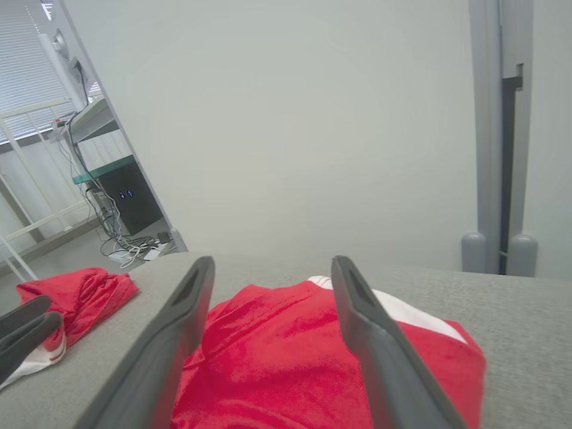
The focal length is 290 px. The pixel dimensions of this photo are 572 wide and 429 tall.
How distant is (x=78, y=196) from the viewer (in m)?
2.39

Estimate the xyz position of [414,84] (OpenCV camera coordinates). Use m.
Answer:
(0.203, -0.206, 0.494)

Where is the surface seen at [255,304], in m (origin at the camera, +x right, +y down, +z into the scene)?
(-0.021, 0.062, 0.197)

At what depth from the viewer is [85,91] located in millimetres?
1409

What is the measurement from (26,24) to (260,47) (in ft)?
8.86

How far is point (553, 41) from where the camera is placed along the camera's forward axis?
0.39 m

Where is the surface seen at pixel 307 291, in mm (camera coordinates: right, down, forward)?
(15, 55, 208)

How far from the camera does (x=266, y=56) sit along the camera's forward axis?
602 mm

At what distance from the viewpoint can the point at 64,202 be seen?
231.8cm

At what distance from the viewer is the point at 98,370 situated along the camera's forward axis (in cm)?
27.3

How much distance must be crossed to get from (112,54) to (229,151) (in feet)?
1.50

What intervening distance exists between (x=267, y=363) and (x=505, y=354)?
156mm

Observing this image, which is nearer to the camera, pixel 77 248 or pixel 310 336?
pixel 310 336

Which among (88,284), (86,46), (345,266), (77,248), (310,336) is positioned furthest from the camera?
(77,248)

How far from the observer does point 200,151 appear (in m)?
0.83

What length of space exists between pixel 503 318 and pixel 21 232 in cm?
279.2

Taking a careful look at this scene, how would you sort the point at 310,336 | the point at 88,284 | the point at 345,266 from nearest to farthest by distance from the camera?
the point at 345,266 → the point at 310,336 → the point at 88,284

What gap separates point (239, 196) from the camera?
0.83m

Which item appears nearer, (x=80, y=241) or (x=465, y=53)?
(x=465, y=53)

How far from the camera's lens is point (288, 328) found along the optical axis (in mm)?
174

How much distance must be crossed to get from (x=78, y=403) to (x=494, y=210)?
0.63m

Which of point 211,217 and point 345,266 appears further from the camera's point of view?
point 211,217

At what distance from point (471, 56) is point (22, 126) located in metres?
2.85
